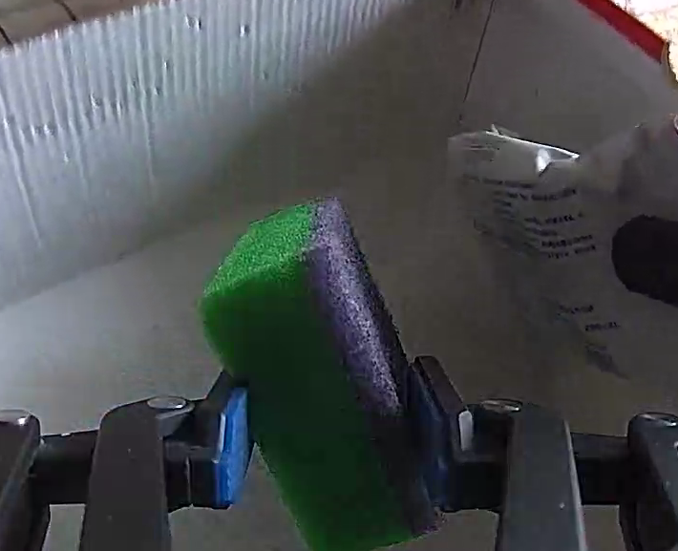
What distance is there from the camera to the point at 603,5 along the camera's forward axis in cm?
24.3

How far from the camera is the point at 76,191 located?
0.231 m

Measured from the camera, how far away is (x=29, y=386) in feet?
0.764

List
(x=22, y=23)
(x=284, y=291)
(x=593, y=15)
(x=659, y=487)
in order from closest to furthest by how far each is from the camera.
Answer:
(x=659, y=487) < (x=284, y=291) < (x=593, y=15) < (x=22, y=23)

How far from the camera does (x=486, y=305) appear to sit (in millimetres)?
278

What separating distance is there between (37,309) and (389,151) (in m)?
0.168

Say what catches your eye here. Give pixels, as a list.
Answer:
- packet (542, 203)

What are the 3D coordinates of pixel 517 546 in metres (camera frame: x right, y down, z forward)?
(0.018, 0.028, 0.068)

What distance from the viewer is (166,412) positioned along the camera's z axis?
0.102 m

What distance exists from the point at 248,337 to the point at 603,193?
9.3 centimetres

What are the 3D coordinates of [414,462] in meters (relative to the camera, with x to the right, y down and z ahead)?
(0.014, 0.035, 0.129)

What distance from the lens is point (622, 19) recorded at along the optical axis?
238 mm

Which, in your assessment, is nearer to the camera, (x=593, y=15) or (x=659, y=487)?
(x=659, y=487)

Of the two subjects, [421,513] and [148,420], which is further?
[421,513]

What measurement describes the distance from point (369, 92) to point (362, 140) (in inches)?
1.06

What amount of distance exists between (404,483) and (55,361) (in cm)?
15.7

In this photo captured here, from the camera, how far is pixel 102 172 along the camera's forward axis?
0.232m

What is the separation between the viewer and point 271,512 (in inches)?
8.81
